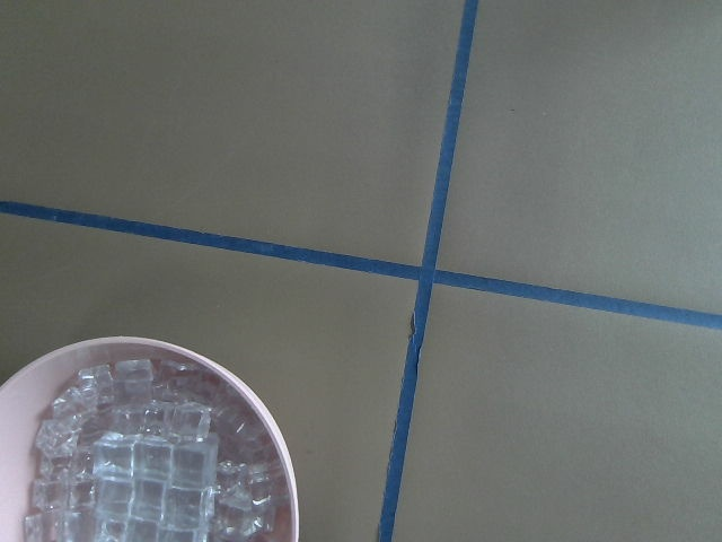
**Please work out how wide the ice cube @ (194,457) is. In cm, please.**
2.7 cm

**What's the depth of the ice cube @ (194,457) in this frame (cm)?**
32.7 cm

